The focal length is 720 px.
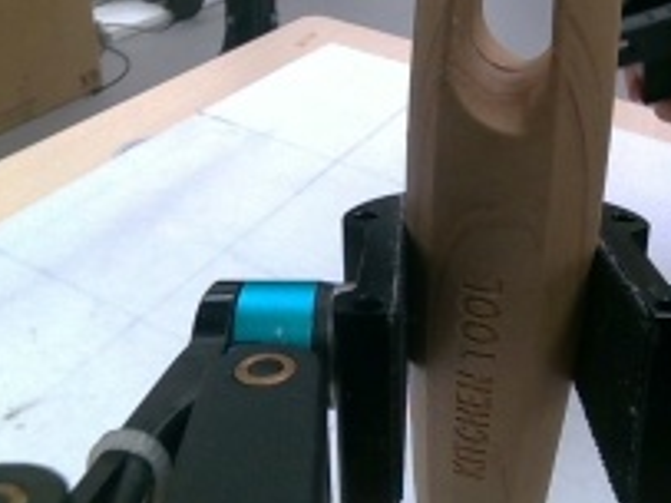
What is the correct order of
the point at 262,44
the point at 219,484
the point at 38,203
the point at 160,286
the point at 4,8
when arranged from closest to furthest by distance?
the point at 219,484
the point at 160,286
the point at 38,203
the point at 262,44
the point at 4,8

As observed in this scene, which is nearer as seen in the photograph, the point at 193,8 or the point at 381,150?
the point at 381,150

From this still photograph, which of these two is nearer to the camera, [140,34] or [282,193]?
[282,193]

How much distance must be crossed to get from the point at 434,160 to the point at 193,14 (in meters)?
2.55

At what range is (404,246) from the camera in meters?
0.10

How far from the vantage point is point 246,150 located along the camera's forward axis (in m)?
0.55

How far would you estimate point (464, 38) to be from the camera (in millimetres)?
84

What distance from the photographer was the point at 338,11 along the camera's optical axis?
2594mm

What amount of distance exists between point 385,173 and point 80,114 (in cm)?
155.1

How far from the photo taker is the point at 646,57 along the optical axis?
0.30m

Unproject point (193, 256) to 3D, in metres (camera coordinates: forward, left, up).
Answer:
(0.445, 0.084, -0.002)

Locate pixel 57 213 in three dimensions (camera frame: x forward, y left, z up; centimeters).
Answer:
(47.5, 17.3, 2.5)

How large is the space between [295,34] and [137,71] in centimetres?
146.9

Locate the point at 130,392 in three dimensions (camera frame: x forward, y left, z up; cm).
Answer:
(36.2, 9.7, -6.7)

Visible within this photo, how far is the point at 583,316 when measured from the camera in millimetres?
96

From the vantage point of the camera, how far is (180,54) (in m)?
2.23

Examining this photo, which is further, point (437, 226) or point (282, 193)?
point (282, 193)

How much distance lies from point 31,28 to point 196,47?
599 mm

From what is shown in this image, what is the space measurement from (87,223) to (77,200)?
0.03 meters

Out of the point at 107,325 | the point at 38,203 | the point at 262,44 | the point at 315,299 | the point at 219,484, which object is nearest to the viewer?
the point at 219,484

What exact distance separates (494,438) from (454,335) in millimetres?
21

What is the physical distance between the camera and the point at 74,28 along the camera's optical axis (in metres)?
1.86

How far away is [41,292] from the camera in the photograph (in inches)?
16.36
